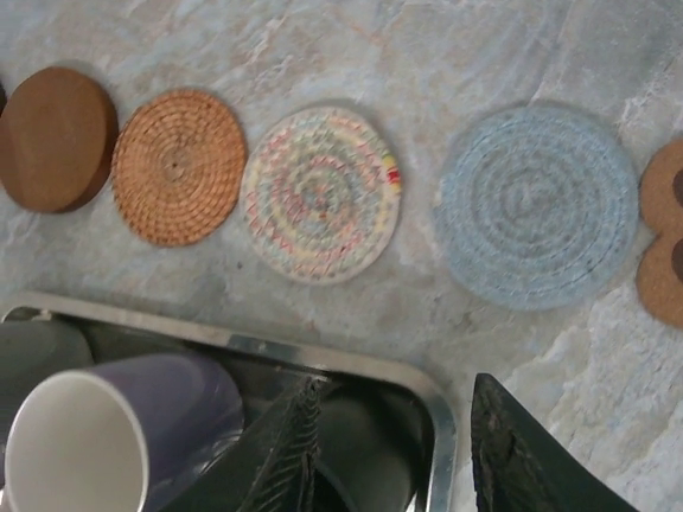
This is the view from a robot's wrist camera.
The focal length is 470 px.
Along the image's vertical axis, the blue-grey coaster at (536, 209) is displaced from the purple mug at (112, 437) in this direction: up.
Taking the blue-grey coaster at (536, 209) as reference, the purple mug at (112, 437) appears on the left side in the photo.
